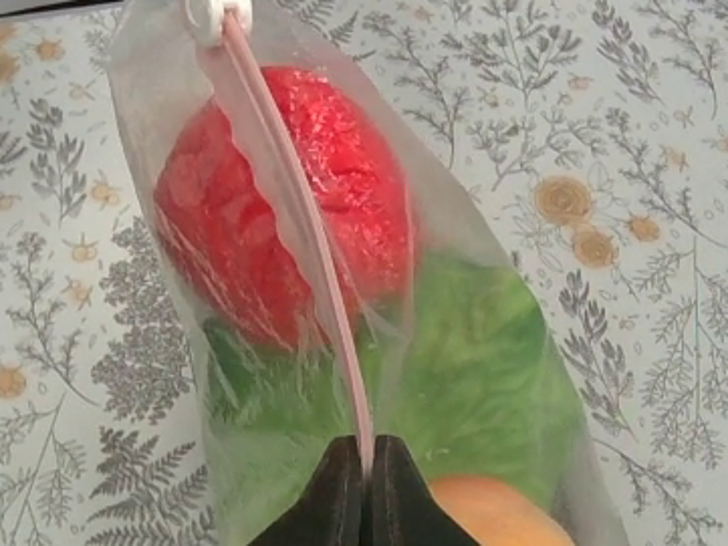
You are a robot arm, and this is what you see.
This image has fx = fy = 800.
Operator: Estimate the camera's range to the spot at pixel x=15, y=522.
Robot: Approximately 16.2 in
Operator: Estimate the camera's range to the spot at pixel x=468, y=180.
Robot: Approximately 21.2 in
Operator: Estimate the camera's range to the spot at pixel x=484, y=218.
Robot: Approximately 20.5 in
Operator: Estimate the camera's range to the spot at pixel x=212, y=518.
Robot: Approximately 16.3 in
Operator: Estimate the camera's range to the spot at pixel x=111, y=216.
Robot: Approximately 20.3 in
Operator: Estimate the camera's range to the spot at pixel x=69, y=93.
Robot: Approximately 22.4 in
